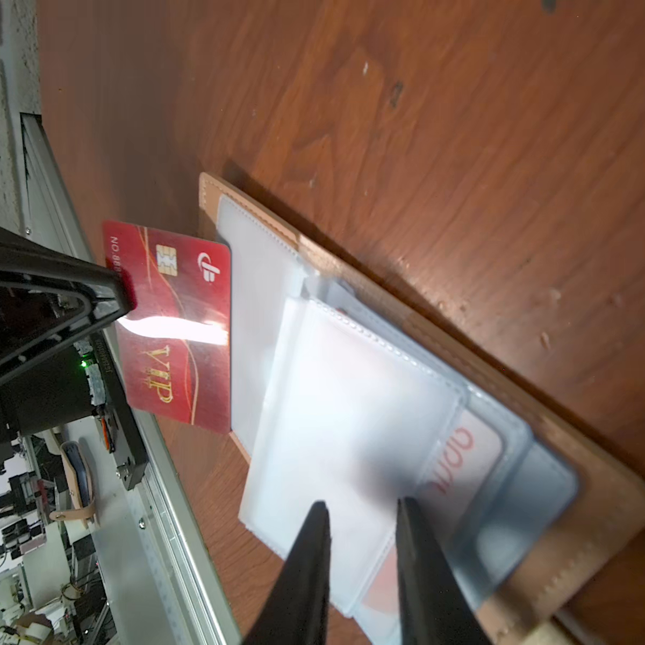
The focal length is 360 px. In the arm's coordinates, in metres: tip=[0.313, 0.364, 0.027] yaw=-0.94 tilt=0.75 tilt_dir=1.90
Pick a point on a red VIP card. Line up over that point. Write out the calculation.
Red VIP card: pixel (175, 270)
Spot straight below the gripper: (387, 497)
Offset right in the picture ≈ -0.101 m
Offset up in the picture ≈ 0.052 m
Picture right, in the arm's axes = (cos(yaw), sin(yaw)) = (cos(-0.94), sin(-0.94)) = (0.590, -0.808)
Picture up, in the arm's axes = (-sin(yaw), cos(yaw)) = (0.808, 0.590)
Move = offset right × picture right + offset up × picture up = -0.101 × (0.590, -0.808) + 0.052 × (0.808, 0.590) = (-0.018, 0.112) m
Goal = tip + move = (0.313, 0.364) + (-0.018, 0.112) = (0.295, 0.476) m
Distance to move = √((-0.018)² + 0.112²) = 0.113 m
Already lined up (within 0.02 m)? 0.113 ≥ 0.02, so no
